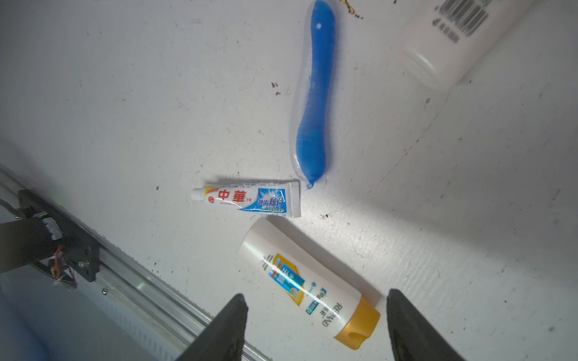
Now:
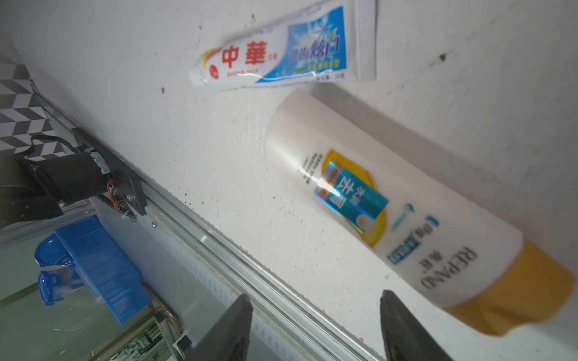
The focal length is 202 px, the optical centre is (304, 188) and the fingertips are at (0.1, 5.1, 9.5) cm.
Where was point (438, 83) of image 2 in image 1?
[327, 225]
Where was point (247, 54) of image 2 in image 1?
[234, 196]
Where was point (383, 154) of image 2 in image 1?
[303, 256]
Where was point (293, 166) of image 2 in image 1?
[258, 257]
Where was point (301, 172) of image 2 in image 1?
[263, 260]
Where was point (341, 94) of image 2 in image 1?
[284, 220]
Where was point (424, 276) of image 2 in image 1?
[322, 320]
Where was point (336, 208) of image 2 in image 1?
[280, 283]
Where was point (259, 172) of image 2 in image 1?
[231, 252]
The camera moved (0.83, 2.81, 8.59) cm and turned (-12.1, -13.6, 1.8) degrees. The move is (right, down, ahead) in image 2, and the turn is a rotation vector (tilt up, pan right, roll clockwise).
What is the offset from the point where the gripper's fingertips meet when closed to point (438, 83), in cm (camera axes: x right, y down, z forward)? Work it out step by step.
Match in image 1: (327, 225)
Lens distortion: small, but non-square pixels can throw off triangulation
Depth by eye ~ 7.2 cm
Right of the camera ~ 4.7 cm
Down from the camera ~ -3.5 cm
From the fingertips = (right, down, depth) - fingertips = (4.7, -3.5, 7.2) - (0.1, 5.1, 9.5) = (4.6, -8.6, -2.3) cm
Is that point where the fingertips would close? no
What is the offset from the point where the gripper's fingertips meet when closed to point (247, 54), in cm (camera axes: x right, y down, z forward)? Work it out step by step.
Match in image 1: (234, 196)
Lens distortion: small, but non-square pixels can throw off triangulation
Depth by eye ~ 9.4 cm
Right of the camera ~ -2.7 cm
Down from the camera ~ -5.9 cm
From the fingertips = (right, down, depth) - fingertips = (-2.7, -5.9, 9.4) - (0.1, 5.1, 9.5) = (-2.8, -11.0, -0.1) cm
Is that point where the fingertips would close? no
